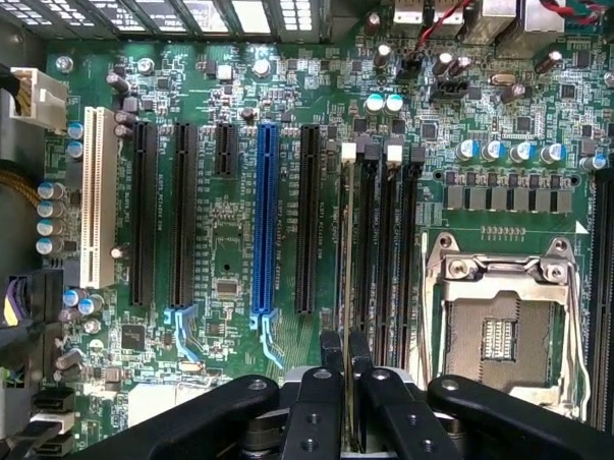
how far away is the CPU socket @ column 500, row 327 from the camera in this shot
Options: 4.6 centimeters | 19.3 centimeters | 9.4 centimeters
19.3 centimeters

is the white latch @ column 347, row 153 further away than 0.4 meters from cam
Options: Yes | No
No

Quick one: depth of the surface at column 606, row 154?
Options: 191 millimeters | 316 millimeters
191 millimeters

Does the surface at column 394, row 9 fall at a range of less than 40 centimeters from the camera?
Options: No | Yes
Yes

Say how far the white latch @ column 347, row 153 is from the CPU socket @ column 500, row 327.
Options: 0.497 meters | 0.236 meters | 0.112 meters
0.112 meters

